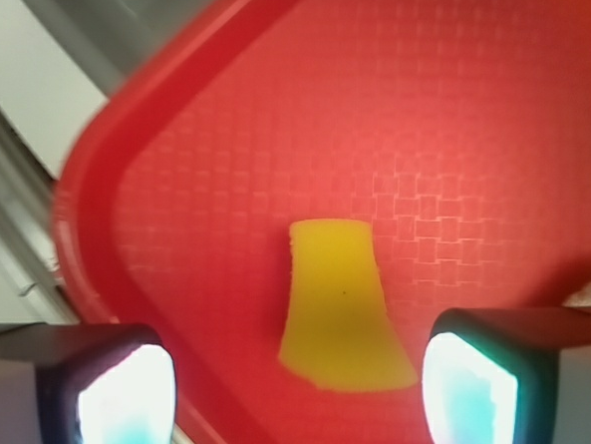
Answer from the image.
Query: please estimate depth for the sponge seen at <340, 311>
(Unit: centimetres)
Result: 10.0 centimetres.
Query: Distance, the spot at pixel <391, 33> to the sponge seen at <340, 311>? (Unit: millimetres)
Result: 110 millimetres.
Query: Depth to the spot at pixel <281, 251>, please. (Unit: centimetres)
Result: 13.0 centimetres.
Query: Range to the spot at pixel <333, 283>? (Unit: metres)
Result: 0.100 metres.
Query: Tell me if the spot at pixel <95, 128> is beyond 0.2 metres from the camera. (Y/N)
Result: N.
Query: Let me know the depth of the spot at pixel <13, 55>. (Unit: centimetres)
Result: 13.7 centimetres.
